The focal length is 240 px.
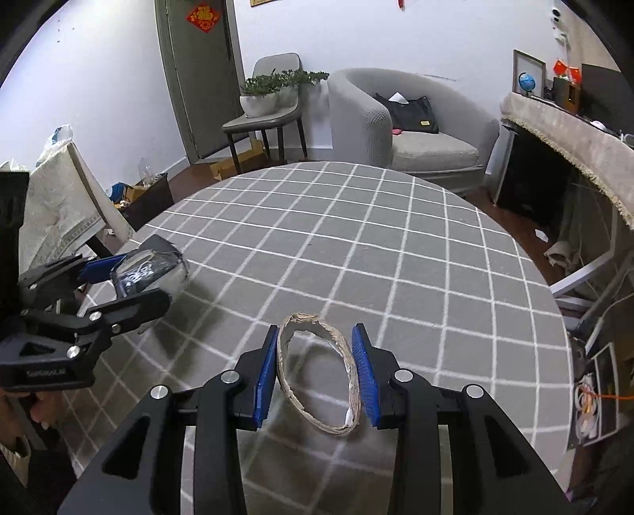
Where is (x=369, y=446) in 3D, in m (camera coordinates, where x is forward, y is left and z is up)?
(0.098, -0.028, -0.093)

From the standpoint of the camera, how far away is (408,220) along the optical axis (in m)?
0.225

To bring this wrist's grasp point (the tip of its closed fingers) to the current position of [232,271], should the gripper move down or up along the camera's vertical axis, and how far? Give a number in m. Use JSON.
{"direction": "up", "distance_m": 0.032}

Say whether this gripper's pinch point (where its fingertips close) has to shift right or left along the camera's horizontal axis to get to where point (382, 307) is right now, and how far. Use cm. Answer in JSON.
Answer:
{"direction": "right", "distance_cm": 4.4}

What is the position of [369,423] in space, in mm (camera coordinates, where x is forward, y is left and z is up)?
(107, -28, -83)

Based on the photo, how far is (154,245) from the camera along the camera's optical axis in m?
0.146

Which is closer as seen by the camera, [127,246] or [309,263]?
[309,263]

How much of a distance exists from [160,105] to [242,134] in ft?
3.394

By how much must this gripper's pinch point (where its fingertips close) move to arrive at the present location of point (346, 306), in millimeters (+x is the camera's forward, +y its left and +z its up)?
(34, -20, 9)

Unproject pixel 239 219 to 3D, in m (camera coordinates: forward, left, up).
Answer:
(0.252, 0.083, 0.052)

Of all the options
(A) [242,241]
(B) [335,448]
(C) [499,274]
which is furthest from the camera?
(A) [242,241]

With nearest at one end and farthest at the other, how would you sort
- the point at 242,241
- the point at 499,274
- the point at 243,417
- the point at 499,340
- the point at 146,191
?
the point at 243,417 → the point at 499,340 → the point at 499,274 → the point at 242,241 → the point at 146,191

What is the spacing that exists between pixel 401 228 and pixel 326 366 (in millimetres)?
144

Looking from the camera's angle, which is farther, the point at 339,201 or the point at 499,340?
the point at 339,201

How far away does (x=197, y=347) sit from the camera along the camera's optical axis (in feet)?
0.487

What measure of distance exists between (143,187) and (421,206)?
168.9 cm

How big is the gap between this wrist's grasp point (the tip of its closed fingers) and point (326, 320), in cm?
2.8

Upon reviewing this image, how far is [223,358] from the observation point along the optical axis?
0.466 feet

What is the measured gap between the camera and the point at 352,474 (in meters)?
0.088

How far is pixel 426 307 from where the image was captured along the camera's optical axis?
155 mm

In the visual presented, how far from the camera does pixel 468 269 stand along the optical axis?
17.3 centimetres

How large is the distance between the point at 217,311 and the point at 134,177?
83.83 inches

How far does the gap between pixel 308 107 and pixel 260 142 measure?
0.462 m

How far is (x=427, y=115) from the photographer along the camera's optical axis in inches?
37.56

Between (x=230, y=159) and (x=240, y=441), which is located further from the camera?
(x=230, y=159)

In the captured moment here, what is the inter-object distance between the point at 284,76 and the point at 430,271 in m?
1.429

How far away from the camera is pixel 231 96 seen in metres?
2.019
